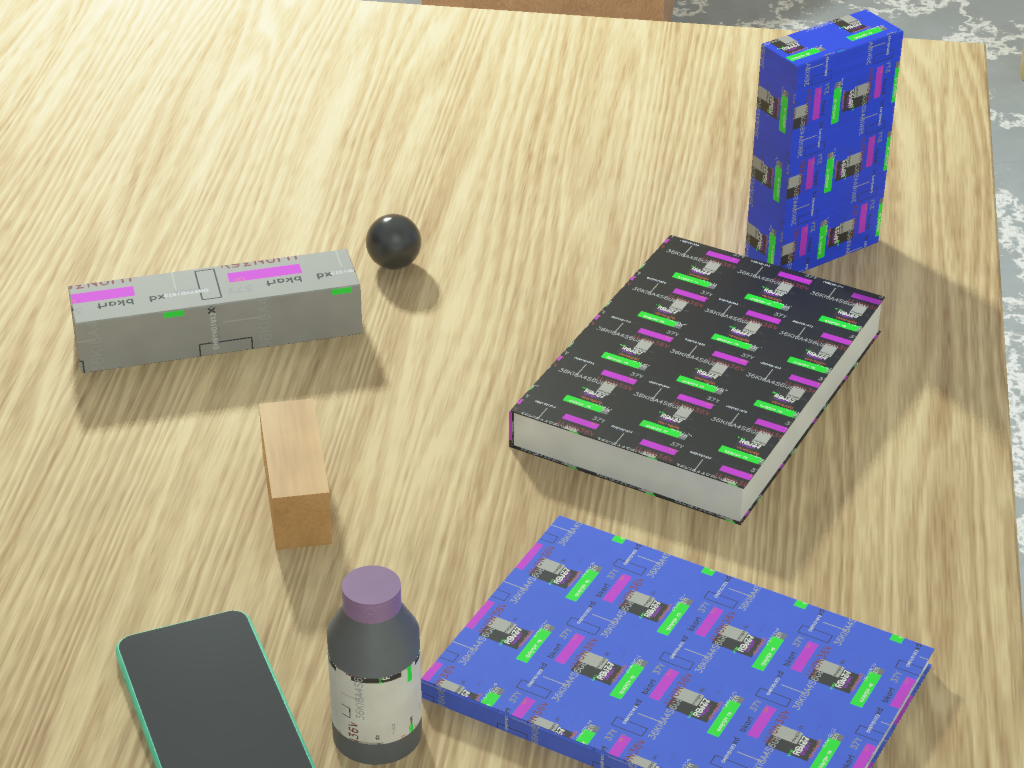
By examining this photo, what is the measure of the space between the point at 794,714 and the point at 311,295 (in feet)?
1.504

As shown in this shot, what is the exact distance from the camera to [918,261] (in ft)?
5.178

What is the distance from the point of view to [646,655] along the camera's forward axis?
4.048 feet

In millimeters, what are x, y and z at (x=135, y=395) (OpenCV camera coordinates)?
(-242, 7, 1446)

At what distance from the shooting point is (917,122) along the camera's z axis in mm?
1737

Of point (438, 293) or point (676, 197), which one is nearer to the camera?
point (438, 293)

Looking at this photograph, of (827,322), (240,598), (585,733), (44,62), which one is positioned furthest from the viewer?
(44,62)

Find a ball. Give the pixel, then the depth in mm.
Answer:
(393,241), 1540 mm

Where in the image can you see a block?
[295,474]

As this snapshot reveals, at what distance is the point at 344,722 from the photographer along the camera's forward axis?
1174 millimetres

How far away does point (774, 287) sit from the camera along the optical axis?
1.499 m

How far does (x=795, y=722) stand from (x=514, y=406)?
0.976ft

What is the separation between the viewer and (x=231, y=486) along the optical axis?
137.2 cm

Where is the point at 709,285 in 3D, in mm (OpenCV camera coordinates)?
(132, -66, 1500)

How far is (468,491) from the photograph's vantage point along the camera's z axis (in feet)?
4.491

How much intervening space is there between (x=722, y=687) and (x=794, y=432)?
0.234 m

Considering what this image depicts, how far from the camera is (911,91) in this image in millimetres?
1776

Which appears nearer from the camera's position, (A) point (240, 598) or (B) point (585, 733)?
(B) point (585, 733)

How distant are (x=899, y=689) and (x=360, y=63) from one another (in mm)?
801
